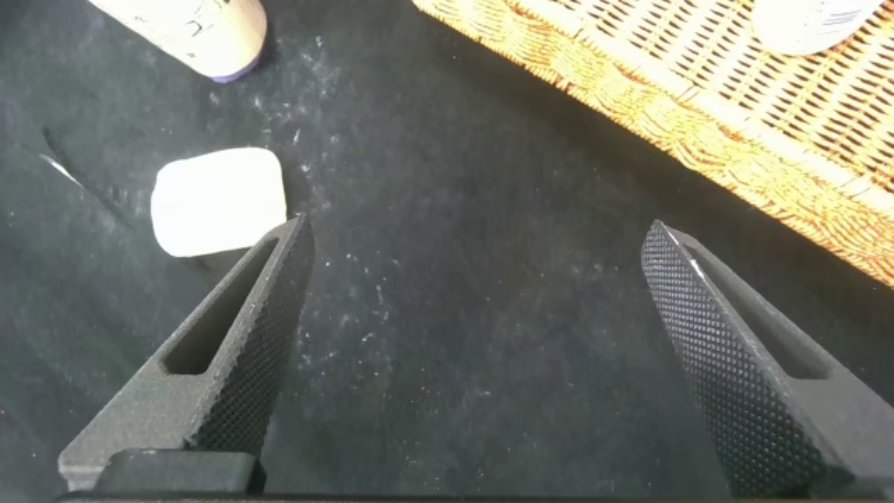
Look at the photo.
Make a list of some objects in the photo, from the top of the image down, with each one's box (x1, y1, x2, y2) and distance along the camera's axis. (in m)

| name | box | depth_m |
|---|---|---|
| wicker basket | [415, 0, 894, 286] | 0.244 |
| white bottle | [89, 0, 267, 82] | 0.276 |
| white soap bar | [151, 148, 286, 257] | 0.285 |

